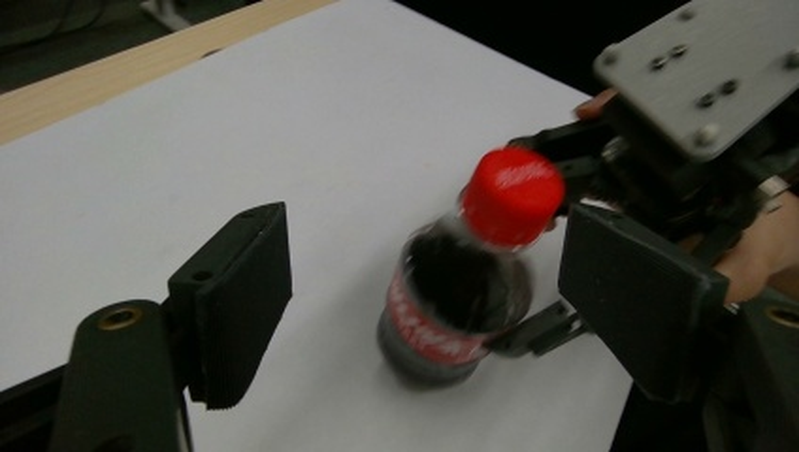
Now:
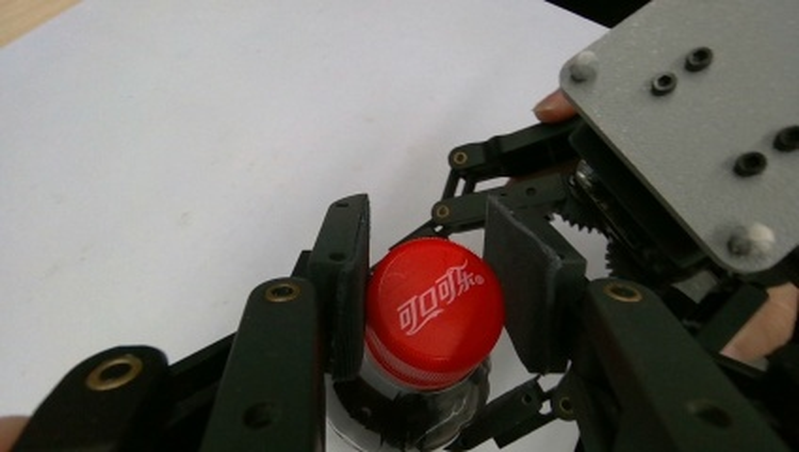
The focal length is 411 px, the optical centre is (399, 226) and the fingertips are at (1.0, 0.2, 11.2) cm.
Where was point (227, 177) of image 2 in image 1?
[310, 197]
